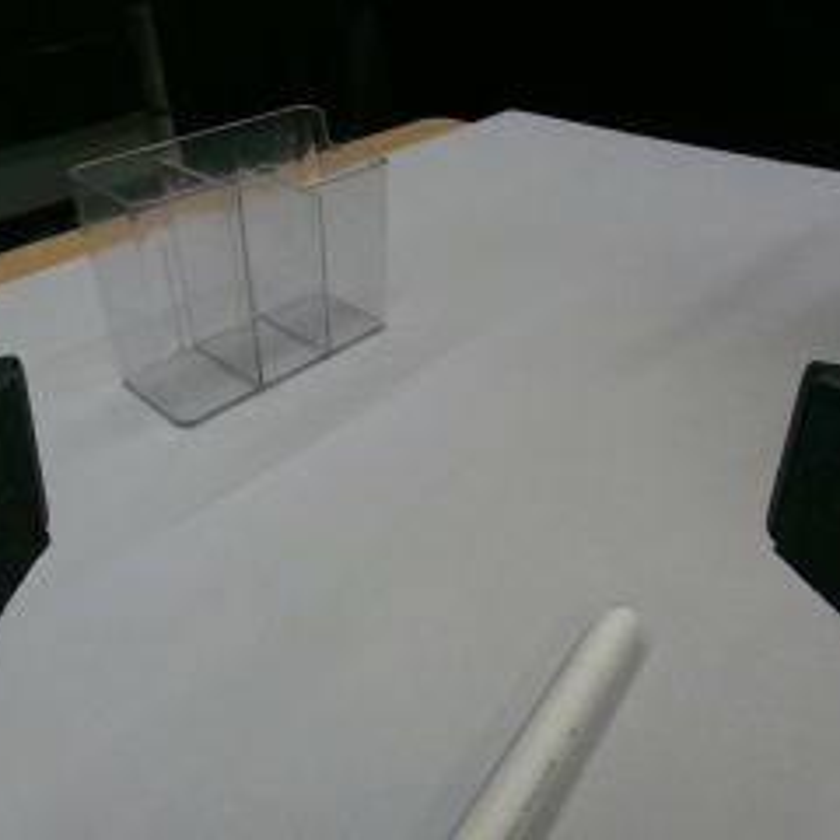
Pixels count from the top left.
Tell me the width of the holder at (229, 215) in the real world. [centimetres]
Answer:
around 13.3 centimetres
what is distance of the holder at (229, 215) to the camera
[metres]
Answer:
around 0.300 metres
